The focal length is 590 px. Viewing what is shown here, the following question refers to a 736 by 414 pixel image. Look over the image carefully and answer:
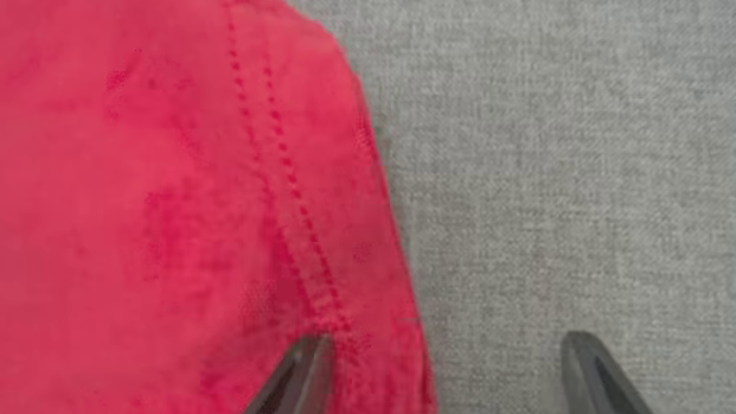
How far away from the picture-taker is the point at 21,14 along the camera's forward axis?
14.1 cm

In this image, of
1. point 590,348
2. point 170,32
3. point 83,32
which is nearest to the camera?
point 590,348

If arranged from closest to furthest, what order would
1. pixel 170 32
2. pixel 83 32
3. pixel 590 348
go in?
1. pixel 590 348
2. pixel 170 32
3. pixel 83 32

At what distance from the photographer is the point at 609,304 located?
0.099 m

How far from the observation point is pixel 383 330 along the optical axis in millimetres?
102

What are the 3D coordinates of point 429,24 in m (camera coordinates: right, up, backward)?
(0.013, 0.037, -0.123)

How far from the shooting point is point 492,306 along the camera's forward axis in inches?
4.04

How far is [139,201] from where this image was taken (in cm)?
11.1

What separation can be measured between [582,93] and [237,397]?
0.087m

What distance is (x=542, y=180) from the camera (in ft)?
0.354

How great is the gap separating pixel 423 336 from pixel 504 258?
2.1 centimetres

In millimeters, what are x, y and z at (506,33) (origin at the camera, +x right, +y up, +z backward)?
(28, 35, -119)

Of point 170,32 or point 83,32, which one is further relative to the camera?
point 83,32

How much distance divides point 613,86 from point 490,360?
5.9cm

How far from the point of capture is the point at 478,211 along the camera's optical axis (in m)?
0.108

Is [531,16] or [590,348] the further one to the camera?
[531,16]

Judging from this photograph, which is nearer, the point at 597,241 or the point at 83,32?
the point at 597,241

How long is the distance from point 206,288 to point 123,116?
0.041 metres

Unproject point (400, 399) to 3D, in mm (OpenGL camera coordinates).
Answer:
(5, -34, -99)

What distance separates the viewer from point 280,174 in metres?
0.101

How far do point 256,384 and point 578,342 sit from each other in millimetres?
58

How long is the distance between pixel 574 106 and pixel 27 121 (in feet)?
0.350

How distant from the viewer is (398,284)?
10.2 cm
